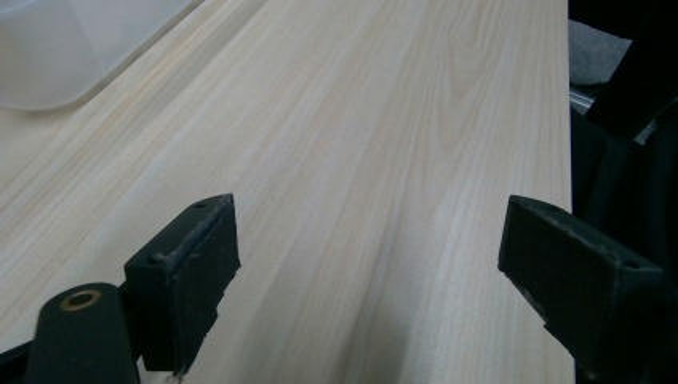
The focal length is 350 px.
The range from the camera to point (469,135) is 18.7 centimetres.
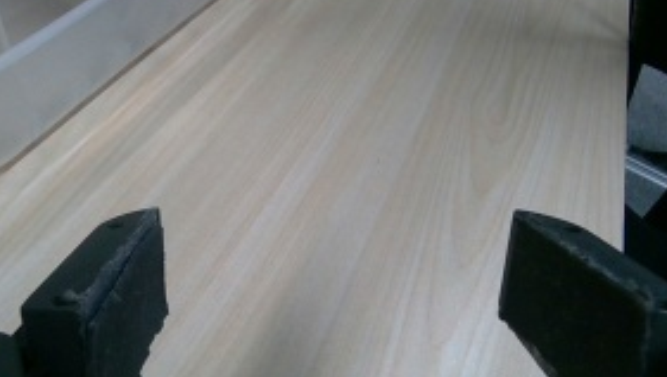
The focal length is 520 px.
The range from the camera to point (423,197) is 22.5 centimetres.
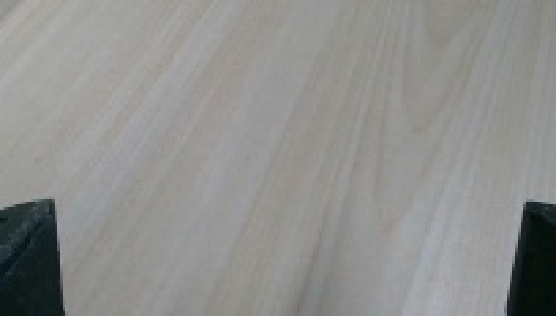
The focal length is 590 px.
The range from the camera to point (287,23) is 20.8 centimetres.
